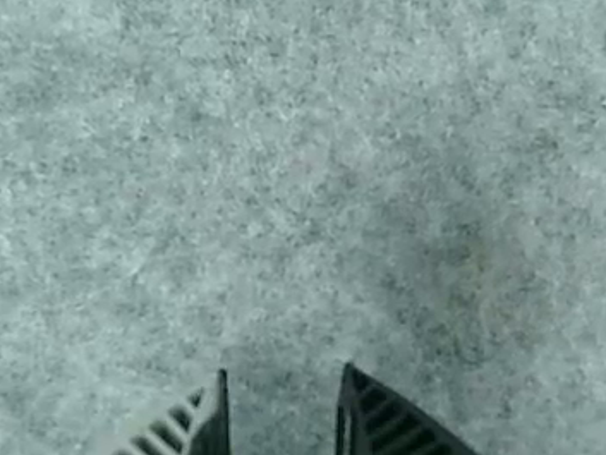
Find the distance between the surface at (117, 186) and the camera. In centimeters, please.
14.1 centimetres

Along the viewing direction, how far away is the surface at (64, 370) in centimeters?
13.5 centimetres

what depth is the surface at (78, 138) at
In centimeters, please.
14.0 centimetres

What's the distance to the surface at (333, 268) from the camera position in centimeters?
14.8 centimetres

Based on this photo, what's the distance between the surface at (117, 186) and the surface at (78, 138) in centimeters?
1.1 centimetres

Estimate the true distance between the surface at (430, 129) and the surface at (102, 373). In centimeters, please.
7.7 centimetres

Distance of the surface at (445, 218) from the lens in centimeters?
15.3 centimetres

